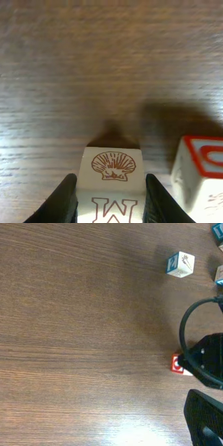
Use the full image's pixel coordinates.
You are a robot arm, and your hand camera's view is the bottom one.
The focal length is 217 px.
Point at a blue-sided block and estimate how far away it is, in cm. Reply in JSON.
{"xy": [180, 264], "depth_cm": 34.7}
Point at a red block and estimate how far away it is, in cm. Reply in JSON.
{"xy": [177, 364], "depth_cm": 35.4}
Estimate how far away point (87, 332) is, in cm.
32.9
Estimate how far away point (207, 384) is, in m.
0.270
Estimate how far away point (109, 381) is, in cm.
33.2
